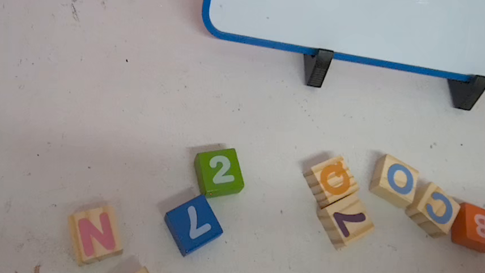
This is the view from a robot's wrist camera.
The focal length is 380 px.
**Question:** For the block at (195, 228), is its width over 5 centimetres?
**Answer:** Nope.

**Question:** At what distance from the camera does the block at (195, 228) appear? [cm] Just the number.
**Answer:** 25.5

